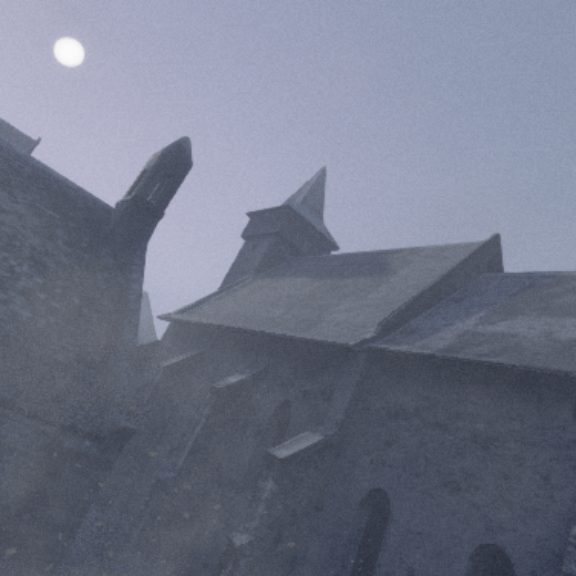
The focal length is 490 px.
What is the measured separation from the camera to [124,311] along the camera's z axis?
49.0ft

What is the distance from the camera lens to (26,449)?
1124cm

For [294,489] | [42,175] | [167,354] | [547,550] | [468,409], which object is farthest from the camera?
[167,354]

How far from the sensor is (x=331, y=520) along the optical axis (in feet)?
39.9

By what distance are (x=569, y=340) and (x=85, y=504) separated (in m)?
11.0

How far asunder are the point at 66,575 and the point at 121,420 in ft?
10.5

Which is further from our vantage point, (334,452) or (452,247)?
(452,247)

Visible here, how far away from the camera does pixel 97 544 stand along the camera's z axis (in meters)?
14.2

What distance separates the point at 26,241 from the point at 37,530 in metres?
7.16

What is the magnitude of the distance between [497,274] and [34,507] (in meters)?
14.1

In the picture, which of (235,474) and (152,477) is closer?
(235,474)

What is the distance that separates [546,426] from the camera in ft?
30.7

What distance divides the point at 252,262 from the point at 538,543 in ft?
66.9

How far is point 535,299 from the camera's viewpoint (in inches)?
517

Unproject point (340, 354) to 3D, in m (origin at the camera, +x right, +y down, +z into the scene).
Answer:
(1.57, 1.81, 14.16)

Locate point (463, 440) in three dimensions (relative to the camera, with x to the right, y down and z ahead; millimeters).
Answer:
(3736, 3140, 10519)

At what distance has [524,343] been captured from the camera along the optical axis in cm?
1088

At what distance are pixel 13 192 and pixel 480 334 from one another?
45.2 feet

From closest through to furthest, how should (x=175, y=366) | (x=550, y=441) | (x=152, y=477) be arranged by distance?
1. (x=550, y=441)
2. (x=152, y=477)
3. (x=175, y=366)

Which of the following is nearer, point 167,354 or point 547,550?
point 547,550

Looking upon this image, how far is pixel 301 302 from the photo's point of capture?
19099mm

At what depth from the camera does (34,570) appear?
11.1 m

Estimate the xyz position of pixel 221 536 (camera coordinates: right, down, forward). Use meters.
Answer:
(-1.66, 6.47, 14.19)
